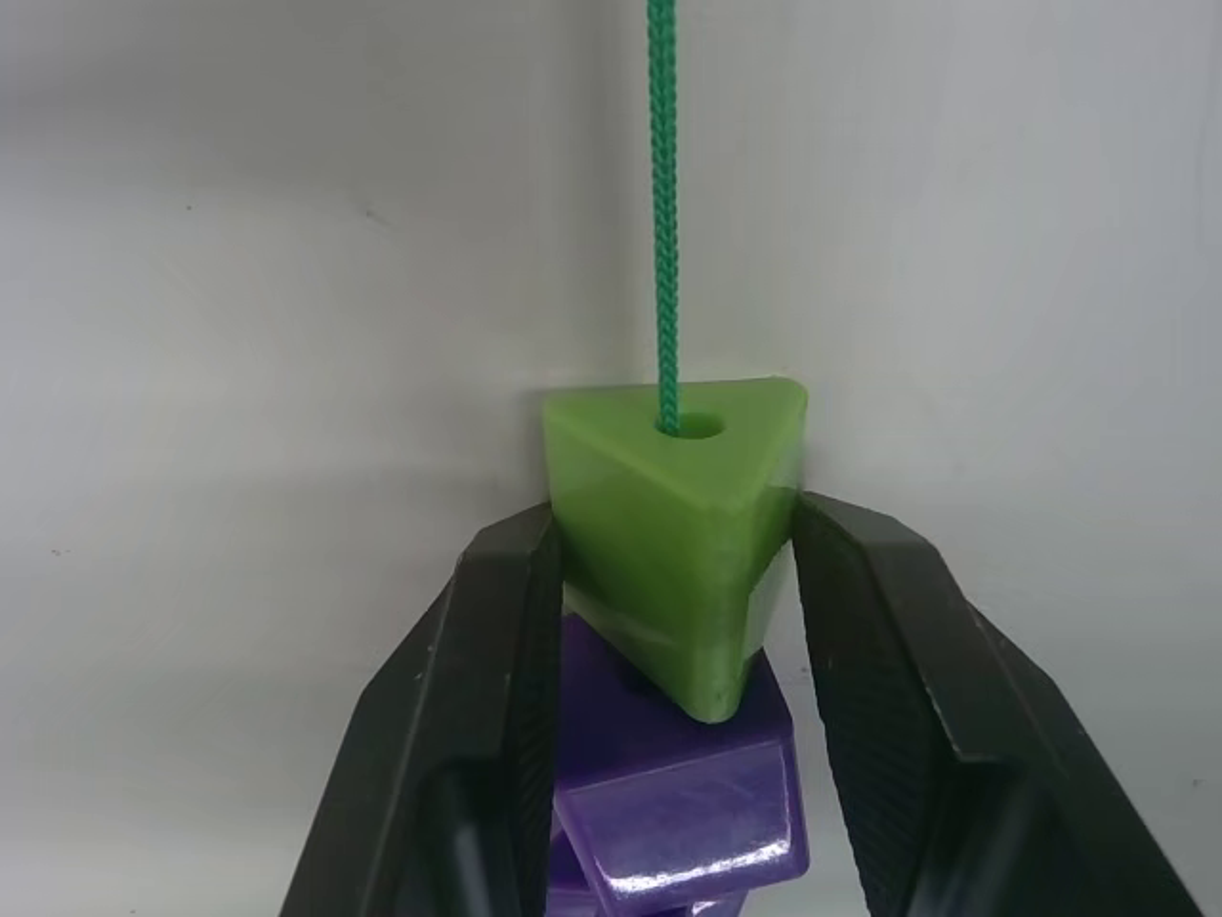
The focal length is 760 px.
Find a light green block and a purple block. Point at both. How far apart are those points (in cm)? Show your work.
Light green block: at (673, 520), depth: about 7.7 cm
Purple block: at (676, 807), depth: about 9.5 cm
Difference in the image plane: about 3.8 cm
Depth difference = 9.5 - 7.7 = 1.8 cm
Total distance = sqrt(difference in the image plane^2 + depth difference^2) = sqrt(3.8^2 + 1.8^2) = 4.2 cm
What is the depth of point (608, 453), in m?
0.08
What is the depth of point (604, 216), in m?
0.08
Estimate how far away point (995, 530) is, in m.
0.10
